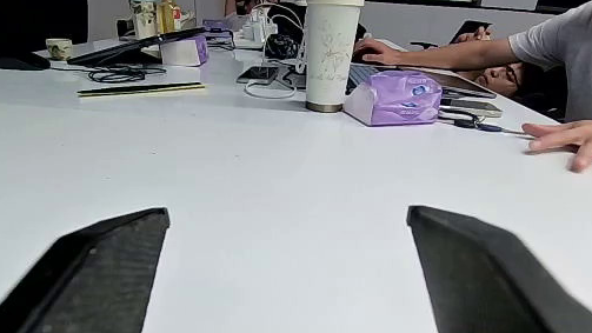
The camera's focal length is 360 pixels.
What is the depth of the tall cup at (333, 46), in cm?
54.8
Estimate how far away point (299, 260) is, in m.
0.246
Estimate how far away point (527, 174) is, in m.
0.415
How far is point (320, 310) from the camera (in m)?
0.208
